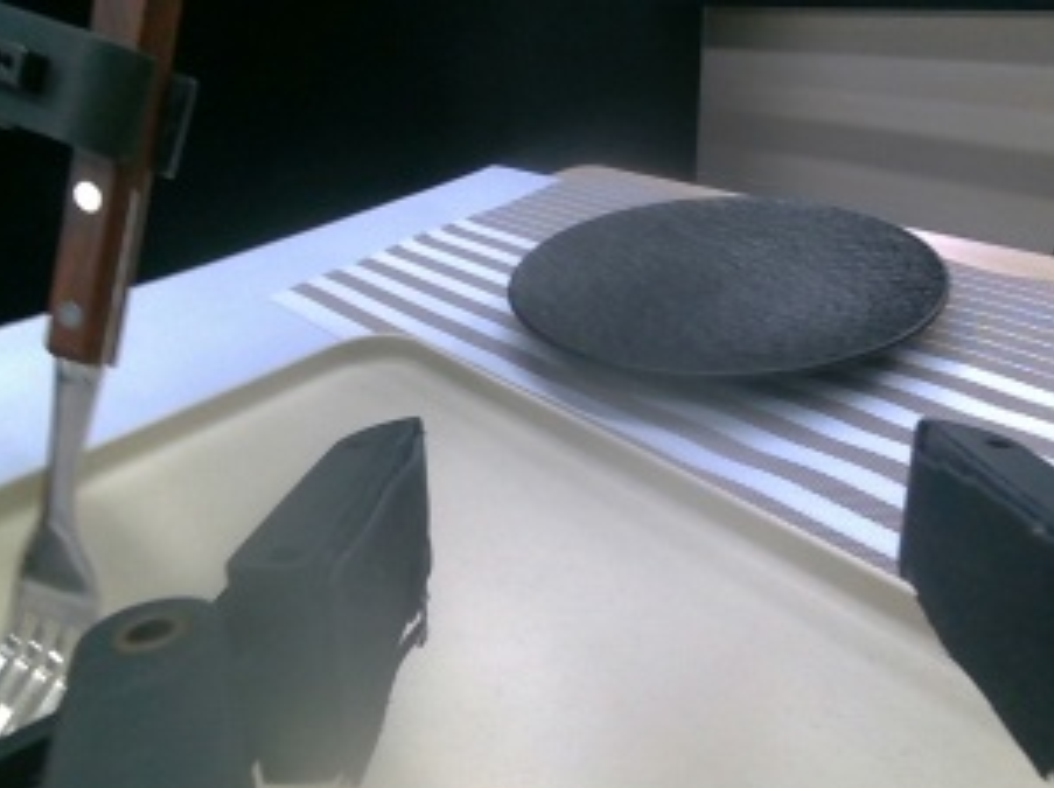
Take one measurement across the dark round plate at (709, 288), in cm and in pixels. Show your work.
Physical size: about 20.0 cm
Edge pixels: (512, 285), (947, 285)
Apparent size = 947 - 512 = 435 px
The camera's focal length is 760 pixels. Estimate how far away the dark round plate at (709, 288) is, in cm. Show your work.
Distance from the camera = focal length * physical size / apparent size = 760 * 20.0 / 435 = 34.9 cm
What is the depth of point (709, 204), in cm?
45.4
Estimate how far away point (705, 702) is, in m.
0.194
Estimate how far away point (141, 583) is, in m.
0.248
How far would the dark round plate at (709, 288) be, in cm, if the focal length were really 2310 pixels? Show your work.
Distance from the camera = focal length * physical size / apparent size = 2310 * 20.0 / 435 = 106.2 cm
